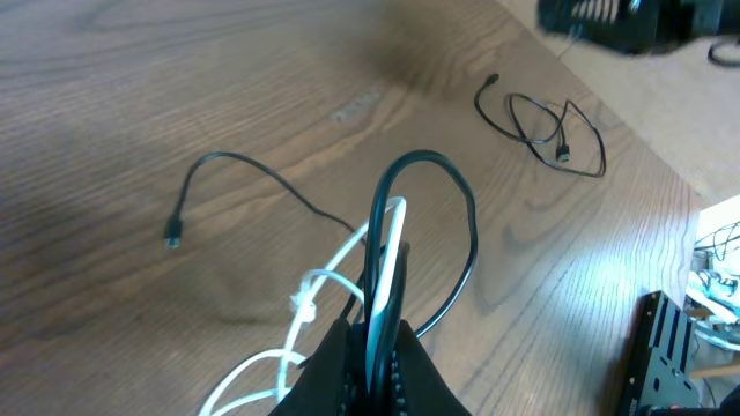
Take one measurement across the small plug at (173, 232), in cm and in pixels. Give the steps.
Real size ≈ 2.5 cm
Edge pixels: (173, 217), (173, 247)
Size in pixels = 247 - 217 = 30 px
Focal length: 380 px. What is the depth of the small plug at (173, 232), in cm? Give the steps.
Depth = focal length * real size / size in pixels = 380 * 2.5 / 30 = 31.7 cm
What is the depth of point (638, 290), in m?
0.50
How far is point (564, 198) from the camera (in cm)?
52.9
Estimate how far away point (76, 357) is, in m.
0.24
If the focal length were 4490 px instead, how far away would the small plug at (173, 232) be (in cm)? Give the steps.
Depth = focal length * real size / size in pixels = 4490 * 2.5 / 30 = 374.2 cm
